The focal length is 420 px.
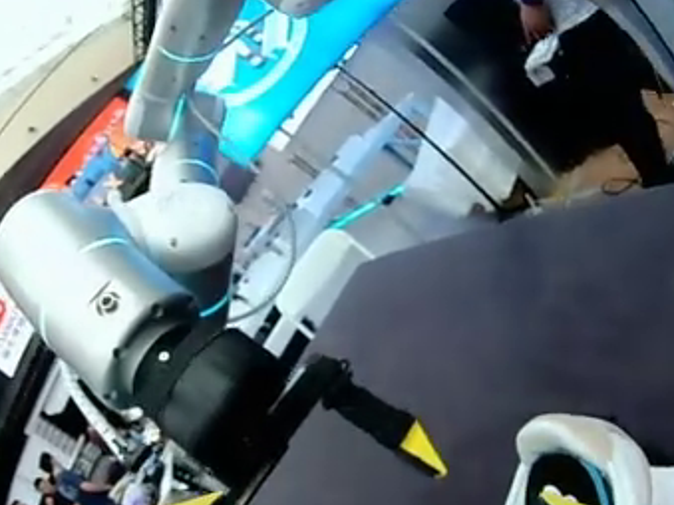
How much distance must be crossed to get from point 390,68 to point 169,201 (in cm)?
277.5

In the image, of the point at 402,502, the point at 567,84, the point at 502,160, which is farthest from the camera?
the point at 502,160

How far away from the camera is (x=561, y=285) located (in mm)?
405

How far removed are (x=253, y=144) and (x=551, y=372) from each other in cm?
145.1

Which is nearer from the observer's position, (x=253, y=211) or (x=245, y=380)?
(x=245, y=380)

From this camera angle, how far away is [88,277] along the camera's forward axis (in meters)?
0.240

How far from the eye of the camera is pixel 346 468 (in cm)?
51.6

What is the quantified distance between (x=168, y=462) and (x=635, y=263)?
7.727 ft

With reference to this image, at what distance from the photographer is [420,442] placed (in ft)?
0.779

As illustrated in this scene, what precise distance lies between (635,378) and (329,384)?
0.780 feet

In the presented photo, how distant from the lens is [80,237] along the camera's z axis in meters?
0.260

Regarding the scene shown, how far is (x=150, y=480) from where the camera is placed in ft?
6.454

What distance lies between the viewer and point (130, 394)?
0.226 meters

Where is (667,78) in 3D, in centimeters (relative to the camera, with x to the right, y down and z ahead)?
(55.4, -35.1, 53.1)

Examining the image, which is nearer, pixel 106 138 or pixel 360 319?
pixel 360 319

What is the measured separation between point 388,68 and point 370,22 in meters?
1.399

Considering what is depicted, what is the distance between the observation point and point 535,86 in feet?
5.905

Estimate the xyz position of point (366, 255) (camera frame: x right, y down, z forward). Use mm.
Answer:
(123, 12, 1745)

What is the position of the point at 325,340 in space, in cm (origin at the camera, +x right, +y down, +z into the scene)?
(-2.7, 19.6, 92.1)

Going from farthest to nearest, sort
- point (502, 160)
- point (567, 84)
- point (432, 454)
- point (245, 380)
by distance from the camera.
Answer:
point (502, 160) > point (567, 84) > point (432, 454) > point (245, 380)

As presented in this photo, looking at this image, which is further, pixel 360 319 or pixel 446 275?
pixel 360 319

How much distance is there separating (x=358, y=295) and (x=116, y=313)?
72.6cm

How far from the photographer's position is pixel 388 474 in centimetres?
43.6
